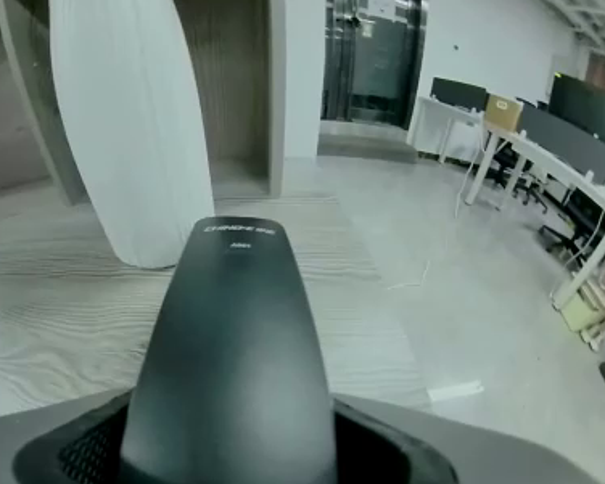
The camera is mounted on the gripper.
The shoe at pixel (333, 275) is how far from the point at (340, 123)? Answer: I can't answer that: there isn't a shoe in the photo.
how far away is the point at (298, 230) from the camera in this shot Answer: About 21.5 cm
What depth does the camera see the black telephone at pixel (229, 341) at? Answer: About 8.2 cm
